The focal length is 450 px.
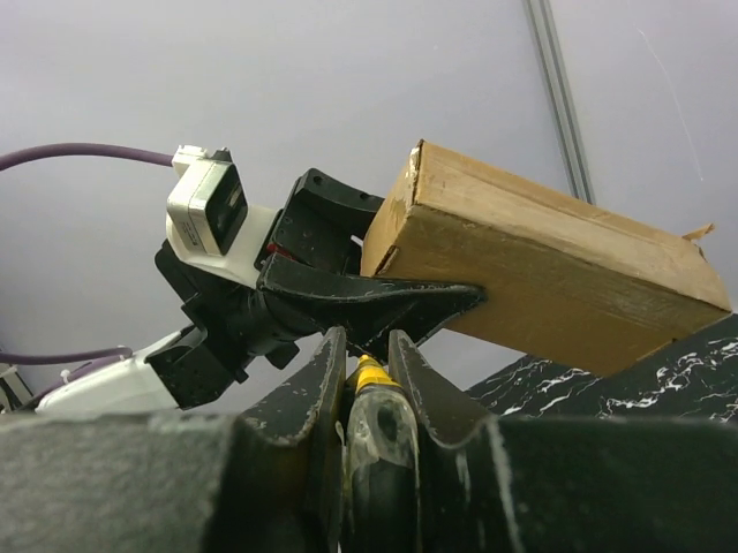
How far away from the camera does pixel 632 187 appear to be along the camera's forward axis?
0.826 metres

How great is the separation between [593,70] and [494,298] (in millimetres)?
728

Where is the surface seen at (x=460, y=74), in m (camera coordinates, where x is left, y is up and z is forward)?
(-0.155, 0.369, 0.800)

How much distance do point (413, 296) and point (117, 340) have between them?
1.994 ft

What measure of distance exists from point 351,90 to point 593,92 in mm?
438

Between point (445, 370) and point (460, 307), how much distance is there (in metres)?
0.661

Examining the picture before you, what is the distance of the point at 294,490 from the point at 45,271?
748mm

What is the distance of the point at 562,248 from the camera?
0.720 ft

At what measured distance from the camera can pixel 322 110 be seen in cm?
73.0

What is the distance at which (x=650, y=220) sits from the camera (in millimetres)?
824

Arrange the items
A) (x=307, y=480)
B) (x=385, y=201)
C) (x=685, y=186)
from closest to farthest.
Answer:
(x=307, y=480), (x=385, y=201), (x=685, y=186)

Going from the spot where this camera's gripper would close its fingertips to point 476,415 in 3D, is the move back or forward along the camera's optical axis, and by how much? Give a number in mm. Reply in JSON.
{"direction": "back", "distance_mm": 71}

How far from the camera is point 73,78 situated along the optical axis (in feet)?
2.009

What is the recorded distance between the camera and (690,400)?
2.023 ft

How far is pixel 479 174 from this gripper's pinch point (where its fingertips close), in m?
0.126

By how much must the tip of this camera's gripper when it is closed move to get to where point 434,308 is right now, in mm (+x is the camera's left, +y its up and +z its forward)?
(-36, 4, 105)

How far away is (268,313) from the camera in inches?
12.44

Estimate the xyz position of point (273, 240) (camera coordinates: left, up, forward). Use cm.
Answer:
(5.9, 2.4, 26.8)

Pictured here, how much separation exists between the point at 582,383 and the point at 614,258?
57.9cm

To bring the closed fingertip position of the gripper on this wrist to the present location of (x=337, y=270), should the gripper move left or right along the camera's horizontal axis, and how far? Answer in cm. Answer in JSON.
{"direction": "left", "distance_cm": 2.1}

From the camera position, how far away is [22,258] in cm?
62.7

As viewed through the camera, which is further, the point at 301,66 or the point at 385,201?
the point at 301,66

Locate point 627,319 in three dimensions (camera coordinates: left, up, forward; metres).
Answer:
(-0.143, -0.021, 0.251)

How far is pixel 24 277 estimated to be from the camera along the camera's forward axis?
632mm

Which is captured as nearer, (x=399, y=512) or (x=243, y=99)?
(x=399, y=512)

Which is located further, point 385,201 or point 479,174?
point 385,201

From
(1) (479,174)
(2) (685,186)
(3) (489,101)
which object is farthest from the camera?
(3) (489,101)
